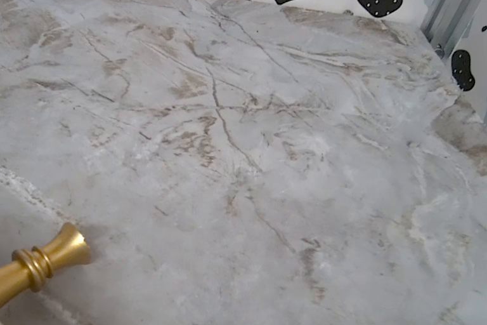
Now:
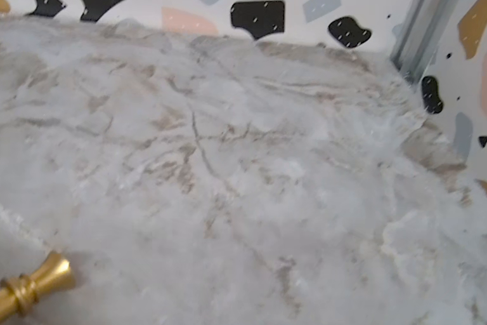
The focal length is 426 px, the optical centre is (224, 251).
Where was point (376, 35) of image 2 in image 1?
[407, 3]
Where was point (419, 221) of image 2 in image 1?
[449, 205]
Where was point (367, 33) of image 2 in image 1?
[398, 2]
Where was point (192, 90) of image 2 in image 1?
[213, 56]
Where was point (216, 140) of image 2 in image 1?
[238, 111]
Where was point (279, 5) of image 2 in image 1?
out of view
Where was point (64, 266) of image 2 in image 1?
[79, 239]
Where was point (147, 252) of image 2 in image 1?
[165, 228]
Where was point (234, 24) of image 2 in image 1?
out of view
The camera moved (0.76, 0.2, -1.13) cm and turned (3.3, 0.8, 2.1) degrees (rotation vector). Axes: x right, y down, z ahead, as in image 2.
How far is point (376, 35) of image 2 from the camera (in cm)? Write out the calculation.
In image 1: (407, 3)
Lens distortion: small, but non-square pixels can throw off triangulation
Depth by eye ~ 47.1 cm
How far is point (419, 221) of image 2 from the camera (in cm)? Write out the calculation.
In image 1: (449, 205)
Lens distortion: small
Corrected for the turn = (449, 205) rotated by (-3.3, -0.8, -2.1) degrees = (439, 222)
Parallax in x = 439 - 419 = 20 px
Pixels from centre = 439 - 224 = 215 px
Depth = (focal length * move right - pixels from centre * move ahead) / parallax = (426 * 0.76 - 215 * (-1.13)) / 20 = (323.76 - (-242.95)) / 20 = 566.71 / 20 = 28.3 cm
